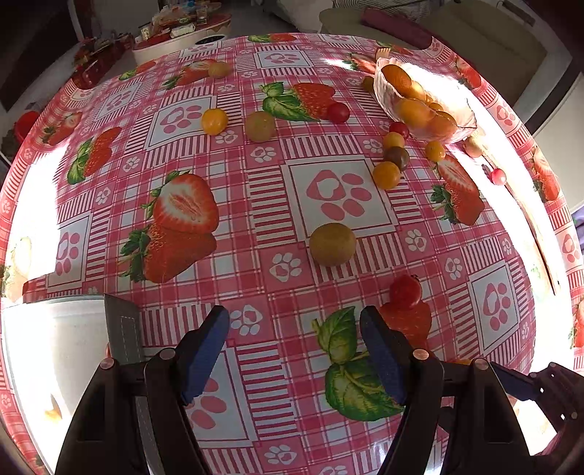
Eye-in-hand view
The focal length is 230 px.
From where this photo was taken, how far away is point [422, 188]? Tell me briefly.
The depth is 168mm.

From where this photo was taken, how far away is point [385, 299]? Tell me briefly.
The depth is 136mm.

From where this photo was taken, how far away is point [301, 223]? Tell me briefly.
The depth is 149mm.

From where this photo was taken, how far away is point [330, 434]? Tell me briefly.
The depth is 105mm.

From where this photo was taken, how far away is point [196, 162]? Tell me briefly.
The depth is 162mm.

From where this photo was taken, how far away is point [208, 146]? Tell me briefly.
The depth is 169mm.

